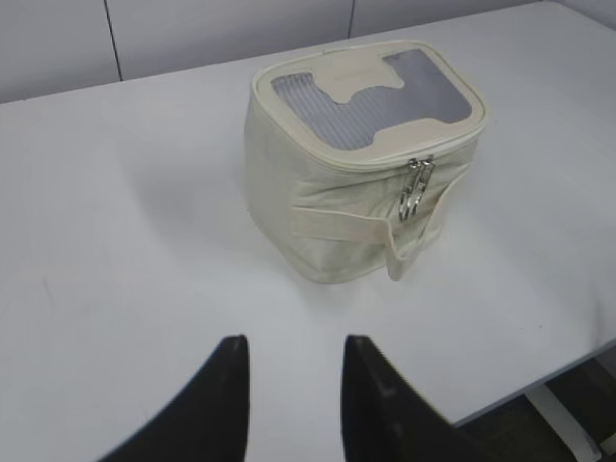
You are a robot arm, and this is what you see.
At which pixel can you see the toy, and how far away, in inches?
I don't see any toy in this image.
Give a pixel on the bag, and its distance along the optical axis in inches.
(x=362, y=167), 14 inches
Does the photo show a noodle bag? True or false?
false
